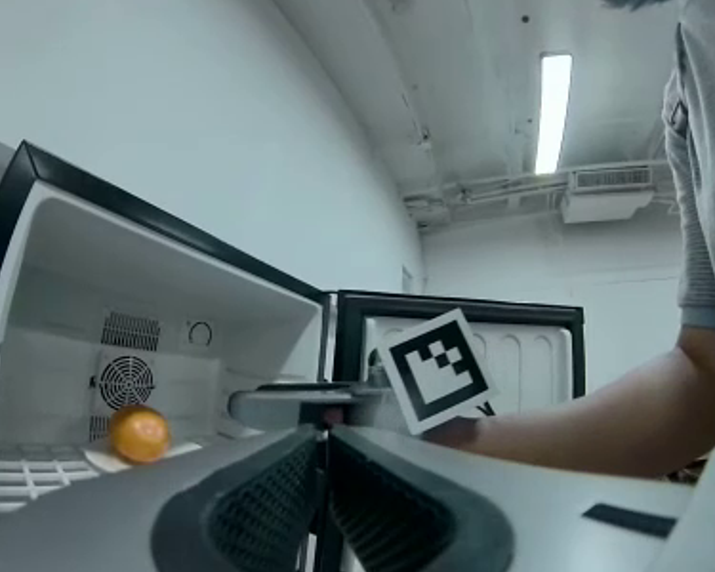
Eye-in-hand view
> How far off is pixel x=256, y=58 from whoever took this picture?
The depth is 3.8 feet.
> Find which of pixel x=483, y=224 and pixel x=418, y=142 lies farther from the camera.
It would be pixel x=483, y=224.
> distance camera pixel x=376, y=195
Looks like 8.3 feet.
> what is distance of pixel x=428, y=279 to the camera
Somewhere near 12.3 feet.
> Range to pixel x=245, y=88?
Roughly 3.6 feet.
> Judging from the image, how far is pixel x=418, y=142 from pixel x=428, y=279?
I'd say 6.2 feet.
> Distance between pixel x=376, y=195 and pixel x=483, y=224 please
The distance is about 6.2 feet.
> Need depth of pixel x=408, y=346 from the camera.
About 0.6 feet from the camera.
